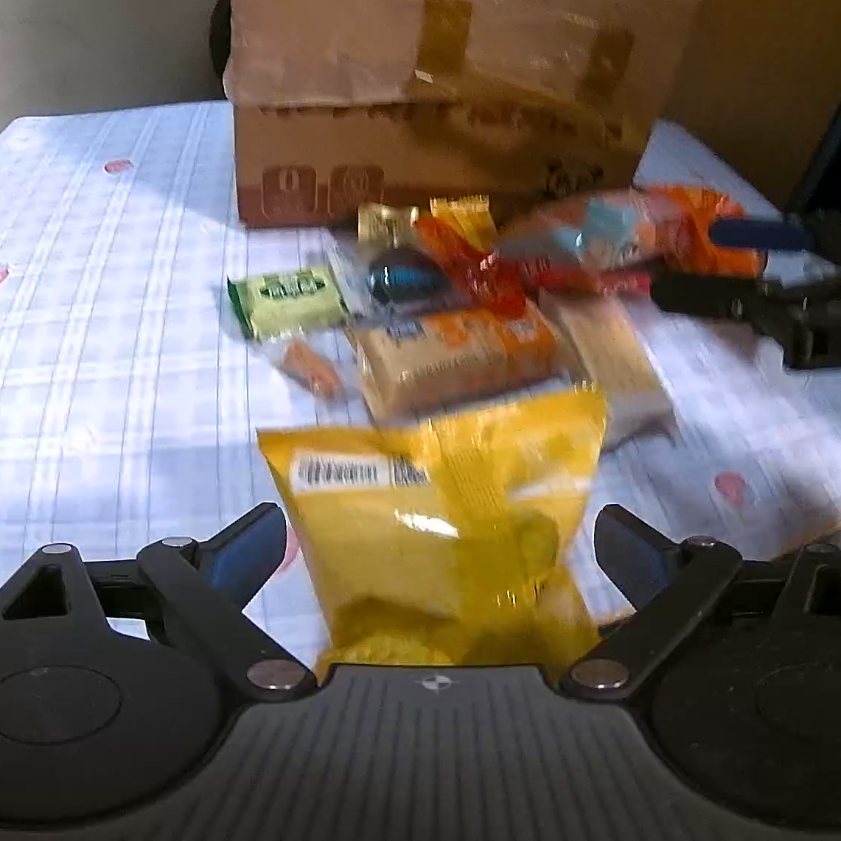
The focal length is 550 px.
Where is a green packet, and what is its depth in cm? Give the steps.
Position in the image: (288, 304)
Edge pixels: (234, 316), (342, 295)
Apparent size = √((342 - 234)² + (316 - 295)²) = 110 px
Physical size ≈ 6.2 cm
Depth = focal length × physical size / apparent size = 550 × 6.2 / 110 = 31.0 cm
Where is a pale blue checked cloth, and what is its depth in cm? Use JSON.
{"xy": [45, 296], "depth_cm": 29.0}
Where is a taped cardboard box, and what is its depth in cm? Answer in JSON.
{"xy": [450, 68], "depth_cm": 28.8}
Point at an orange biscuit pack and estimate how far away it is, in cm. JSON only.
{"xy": [458, 355], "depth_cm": 27.3}
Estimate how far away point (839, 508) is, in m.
0.276
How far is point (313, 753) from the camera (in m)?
0.046
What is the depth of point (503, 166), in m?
0.353
